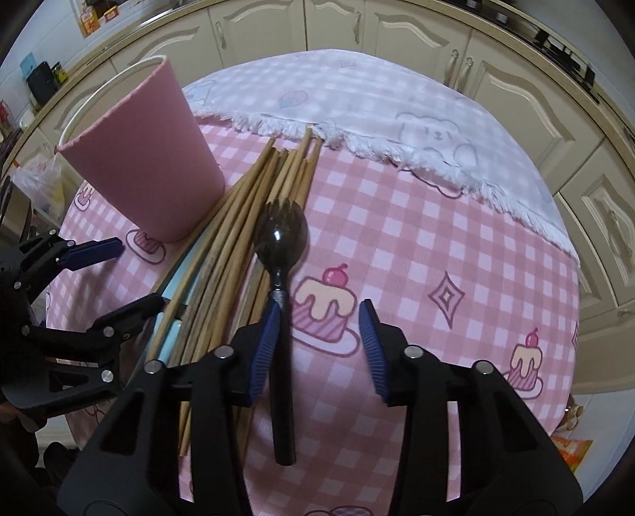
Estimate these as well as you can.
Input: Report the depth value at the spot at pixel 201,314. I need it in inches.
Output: ~5.3 inches
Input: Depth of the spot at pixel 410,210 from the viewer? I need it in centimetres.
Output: ~16.3 centimetres
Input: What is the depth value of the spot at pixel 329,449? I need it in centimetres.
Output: ~10.3 centimetres
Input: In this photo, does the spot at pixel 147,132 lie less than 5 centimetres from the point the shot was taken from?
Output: no
